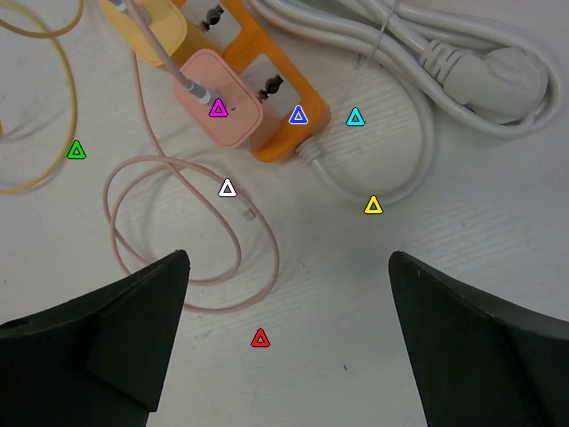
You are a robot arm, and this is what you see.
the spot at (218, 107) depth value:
5.8 in.
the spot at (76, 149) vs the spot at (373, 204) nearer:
The spot at (373, 204).
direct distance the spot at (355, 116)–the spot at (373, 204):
2.1 in.
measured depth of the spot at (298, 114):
7.3 in.
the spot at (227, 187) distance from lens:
9.2 in.
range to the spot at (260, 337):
9.9 in.
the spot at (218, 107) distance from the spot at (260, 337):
6.6 in.
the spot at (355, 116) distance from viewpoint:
8.4 in.
